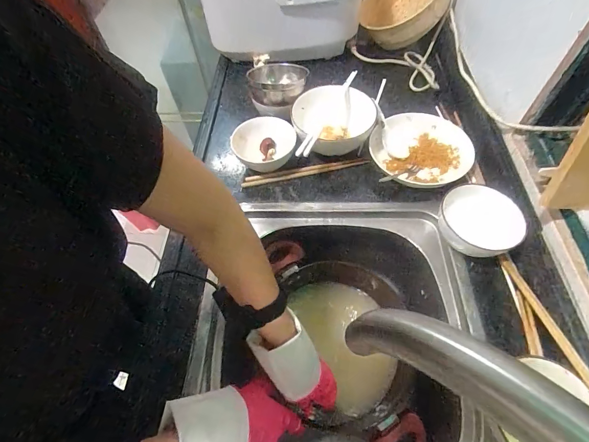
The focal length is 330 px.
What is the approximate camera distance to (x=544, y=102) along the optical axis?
0.467 metres

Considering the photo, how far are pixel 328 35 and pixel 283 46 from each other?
0.099 metres

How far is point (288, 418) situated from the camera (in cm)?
41.5

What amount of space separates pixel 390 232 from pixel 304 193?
157mm

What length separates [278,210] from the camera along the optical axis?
54.9 cm

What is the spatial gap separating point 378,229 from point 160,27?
1.210 meters

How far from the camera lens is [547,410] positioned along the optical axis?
4.33 inches

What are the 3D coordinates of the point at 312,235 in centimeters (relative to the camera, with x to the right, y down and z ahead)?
(3.0, 2.5, 55.5)

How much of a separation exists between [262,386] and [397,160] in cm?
41.9

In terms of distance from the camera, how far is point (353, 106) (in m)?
0.615

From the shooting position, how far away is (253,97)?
0.610 meters

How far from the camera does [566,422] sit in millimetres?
107

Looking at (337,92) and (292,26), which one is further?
(292,26)

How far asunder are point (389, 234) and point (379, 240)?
0.063 ft

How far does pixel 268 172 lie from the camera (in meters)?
0.577

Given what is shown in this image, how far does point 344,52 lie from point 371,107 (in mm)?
220

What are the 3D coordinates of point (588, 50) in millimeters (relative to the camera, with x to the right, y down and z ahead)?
(366, -212, 408)

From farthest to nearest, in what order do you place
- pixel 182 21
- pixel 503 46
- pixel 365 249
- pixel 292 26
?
1. pixel 182 21
2. pixel 503 46
3. pixel 292 26
4. pixel 365 249

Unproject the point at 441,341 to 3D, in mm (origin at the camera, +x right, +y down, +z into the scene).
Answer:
(63, 52, 140)

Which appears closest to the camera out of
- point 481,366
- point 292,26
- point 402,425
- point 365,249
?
point 481,366

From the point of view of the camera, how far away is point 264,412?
1.336 ft

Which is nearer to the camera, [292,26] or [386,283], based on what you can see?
[386,283]

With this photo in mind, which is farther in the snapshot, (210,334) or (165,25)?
(165,25)
